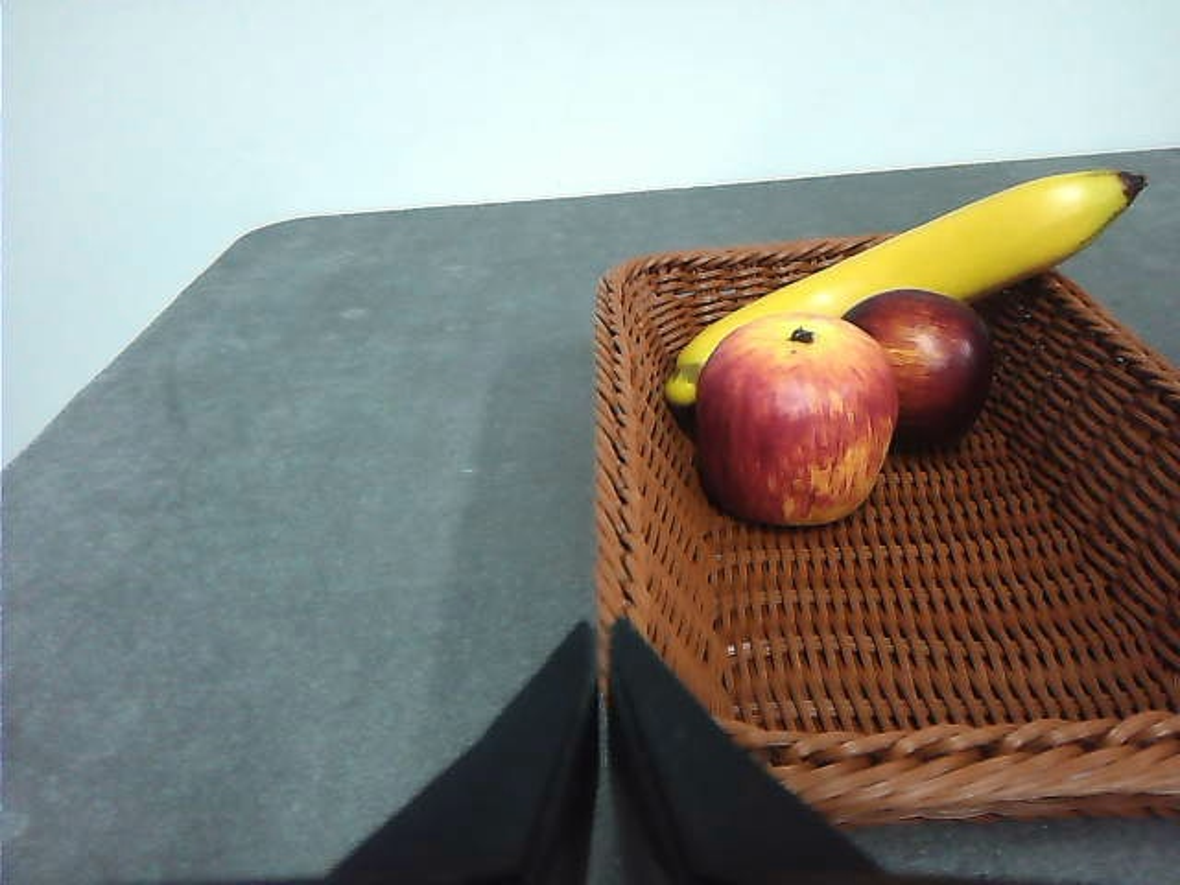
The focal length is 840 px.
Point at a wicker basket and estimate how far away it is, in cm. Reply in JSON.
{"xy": [955, 649], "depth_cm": 25.7}
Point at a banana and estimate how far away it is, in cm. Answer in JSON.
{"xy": [1018, 231], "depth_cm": 33.3}
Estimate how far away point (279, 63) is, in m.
0.639
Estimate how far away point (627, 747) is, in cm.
9.4
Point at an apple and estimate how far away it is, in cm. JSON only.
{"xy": [797, 391], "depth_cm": 27.3}
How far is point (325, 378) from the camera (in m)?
0.451
